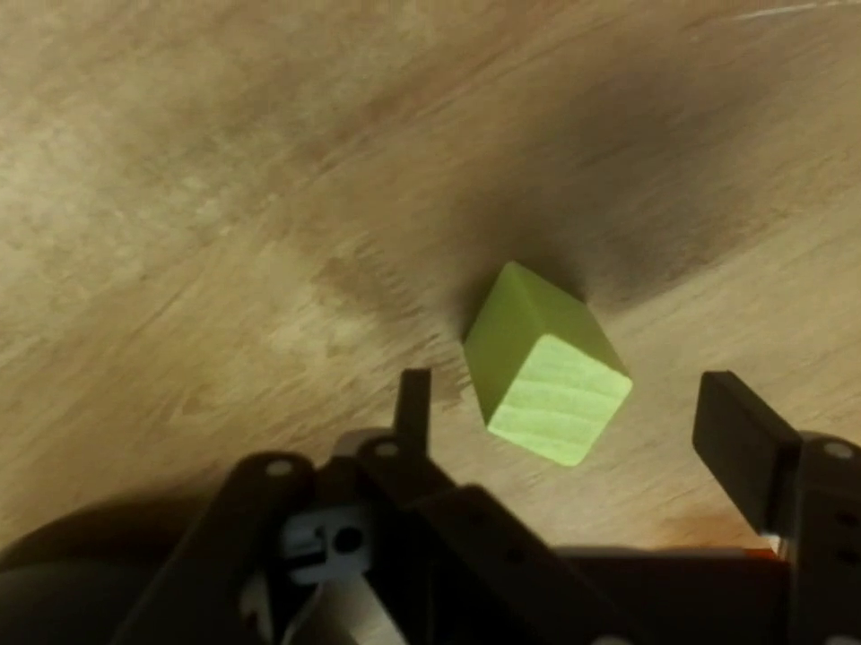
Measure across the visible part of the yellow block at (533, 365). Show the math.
Physical span ~ 4.3 cm
Edge pixels: (471, 327), (613, 414)
Span in pixels = sqrt((613 - 471)**2 + (414 - 327)**2) = 167 px
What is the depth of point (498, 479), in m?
0.210
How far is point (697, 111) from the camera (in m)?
0.154
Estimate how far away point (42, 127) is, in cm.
13.6
